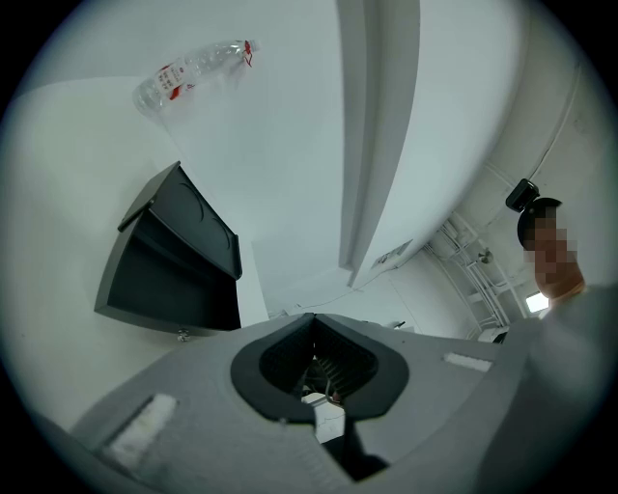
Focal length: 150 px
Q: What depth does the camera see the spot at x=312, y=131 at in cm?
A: About 42.3 cm
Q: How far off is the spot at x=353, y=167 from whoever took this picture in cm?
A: About 60.3 cm
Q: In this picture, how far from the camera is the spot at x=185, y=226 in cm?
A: About 18.8 cm
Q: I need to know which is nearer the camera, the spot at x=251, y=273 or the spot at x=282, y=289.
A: The spot at x=251, y=273
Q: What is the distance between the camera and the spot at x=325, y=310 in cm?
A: About 185.3 cm
